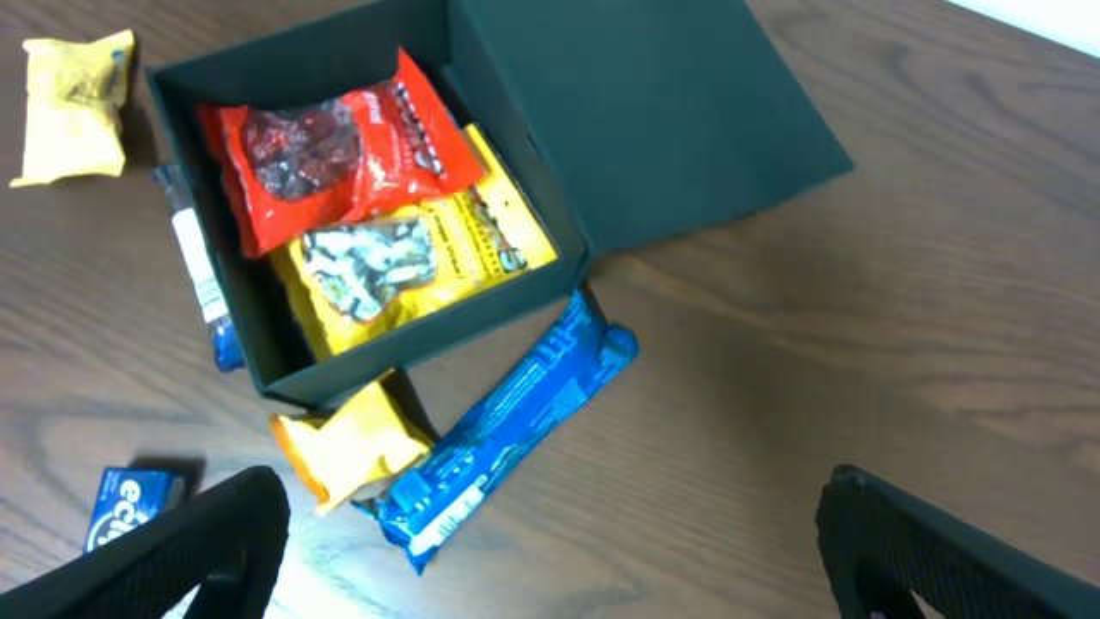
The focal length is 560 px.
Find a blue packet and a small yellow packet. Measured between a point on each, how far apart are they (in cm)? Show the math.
Blue packet: at (581, 353), depth ≈ 31.6 cm
Small yellow packet: at (349, 449), depth ≈ 30.4 cm
Offset in the image plane ≈ 13.8 cm
Depth offset = 31.6 − 30.4 = 1.2 cm
Distance = √(offset in the image plane² + depth offset²) = √(13.8² + 1.2²) = 13.9 cm
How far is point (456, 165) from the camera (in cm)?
33.6
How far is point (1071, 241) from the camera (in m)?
0.419
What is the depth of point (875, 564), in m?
0.077
